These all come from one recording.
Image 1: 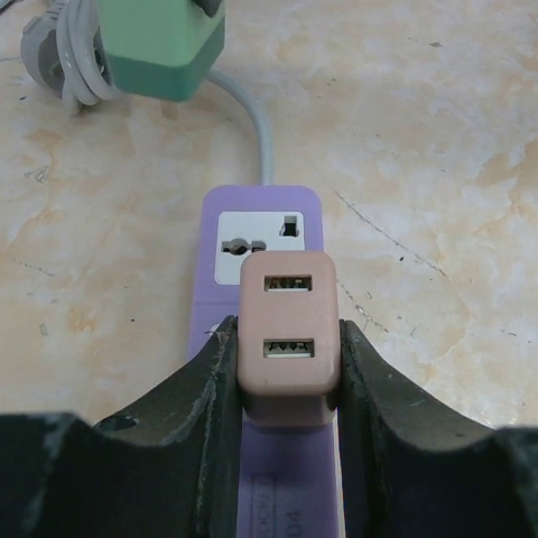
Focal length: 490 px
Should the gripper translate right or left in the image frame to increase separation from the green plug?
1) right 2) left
1
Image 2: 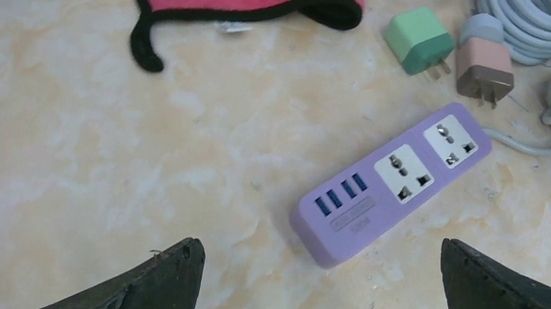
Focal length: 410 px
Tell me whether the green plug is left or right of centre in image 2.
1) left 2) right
2
